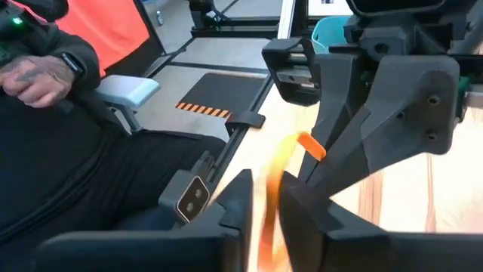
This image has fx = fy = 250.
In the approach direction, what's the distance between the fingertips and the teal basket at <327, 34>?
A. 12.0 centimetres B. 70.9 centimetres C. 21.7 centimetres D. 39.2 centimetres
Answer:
D.
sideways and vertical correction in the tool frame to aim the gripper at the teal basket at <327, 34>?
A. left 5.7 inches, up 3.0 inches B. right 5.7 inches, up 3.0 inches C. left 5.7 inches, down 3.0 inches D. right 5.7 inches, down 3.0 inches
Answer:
B.
